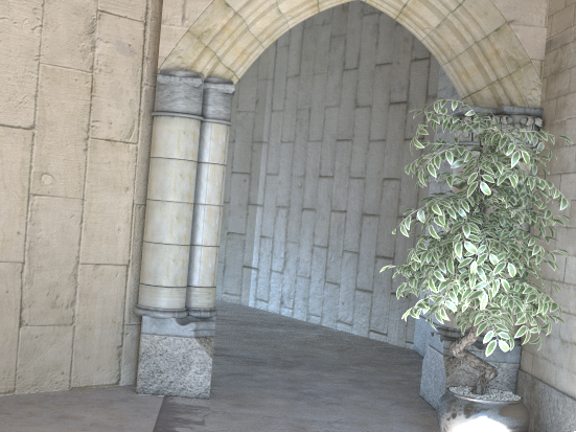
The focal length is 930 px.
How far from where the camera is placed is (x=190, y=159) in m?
5.04

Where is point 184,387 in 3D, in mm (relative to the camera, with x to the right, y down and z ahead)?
(-563, 932, 5008)

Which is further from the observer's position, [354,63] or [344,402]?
[354,63]

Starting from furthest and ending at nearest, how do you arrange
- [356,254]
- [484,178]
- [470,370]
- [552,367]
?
[356,254] → [470,370] → [552,367] → [484,178]

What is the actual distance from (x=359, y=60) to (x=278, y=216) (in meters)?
1.91

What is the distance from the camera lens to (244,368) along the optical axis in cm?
608

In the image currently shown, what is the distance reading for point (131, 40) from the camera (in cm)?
507

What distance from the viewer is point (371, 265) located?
829cm

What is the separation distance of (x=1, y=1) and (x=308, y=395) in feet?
8.98

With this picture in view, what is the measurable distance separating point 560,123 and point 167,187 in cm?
209

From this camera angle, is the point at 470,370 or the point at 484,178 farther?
the point at 470,370

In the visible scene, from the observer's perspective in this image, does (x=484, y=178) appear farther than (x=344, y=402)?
No

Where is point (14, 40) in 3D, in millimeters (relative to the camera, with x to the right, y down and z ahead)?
(-1363, -874, 4557)

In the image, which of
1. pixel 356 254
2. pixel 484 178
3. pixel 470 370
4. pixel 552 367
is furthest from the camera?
pixel 356 254

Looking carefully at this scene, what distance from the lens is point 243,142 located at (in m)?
10.2

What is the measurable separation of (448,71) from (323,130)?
372cm

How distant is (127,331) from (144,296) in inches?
11.1

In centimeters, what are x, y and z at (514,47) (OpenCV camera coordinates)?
(125, -93, 519)

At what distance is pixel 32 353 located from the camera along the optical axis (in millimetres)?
4745

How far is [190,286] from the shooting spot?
5168 millimetres

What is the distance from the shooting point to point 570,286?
4.55 metres

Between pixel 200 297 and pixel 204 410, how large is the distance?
2.30ft

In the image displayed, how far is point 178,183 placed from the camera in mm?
5001
